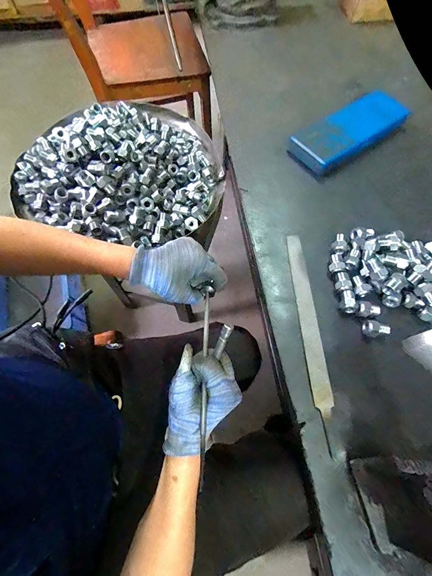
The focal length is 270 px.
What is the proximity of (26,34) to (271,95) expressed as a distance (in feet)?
7.598

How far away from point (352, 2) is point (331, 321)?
2.823 feet

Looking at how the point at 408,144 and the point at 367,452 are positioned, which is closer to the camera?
the point at 367,452

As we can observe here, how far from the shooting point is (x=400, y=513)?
0.285 m

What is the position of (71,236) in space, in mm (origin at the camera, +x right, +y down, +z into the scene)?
(-174, -62, 330)

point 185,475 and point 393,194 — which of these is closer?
point 185,475

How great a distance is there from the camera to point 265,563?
2.390 ft

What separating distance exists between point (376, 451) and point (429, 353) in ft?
0.585

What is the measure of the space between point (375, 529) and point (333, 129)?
590 mm

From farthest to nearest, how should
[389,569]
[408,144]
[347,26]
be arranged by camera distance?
[347,26] > [408,144] > [389,569]

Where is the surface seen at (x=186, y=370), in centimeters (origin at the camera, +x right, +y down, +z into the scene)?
(-3.0, 8.4, 27.9)

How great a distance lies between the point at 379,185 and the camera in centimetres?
48.8

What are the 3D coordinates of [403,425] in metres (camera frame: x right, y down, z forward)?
(0.217, 0.159, 0.318)

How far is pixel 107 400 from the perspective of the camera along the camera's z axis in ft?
1.371

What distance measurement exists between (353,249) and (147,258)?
302mm

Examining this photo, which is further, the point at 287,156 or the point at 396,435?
the point at 287,156

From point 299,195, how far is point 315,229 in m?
0.075

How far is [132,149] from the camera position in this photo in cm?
50.2

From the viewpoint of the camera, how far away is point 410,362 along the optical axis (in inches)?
13.45

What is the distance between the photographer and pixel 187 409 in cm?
27.6

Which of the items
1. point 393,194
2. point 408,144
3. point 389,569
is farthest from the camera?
point 408,144

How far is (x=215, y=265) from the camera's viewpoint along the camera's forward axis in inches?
14.03

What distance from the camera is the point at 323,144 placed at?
495 mm
